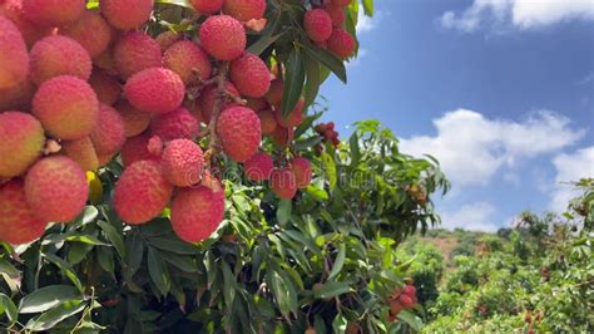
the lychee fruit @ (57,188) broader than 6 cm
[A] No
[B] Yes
A
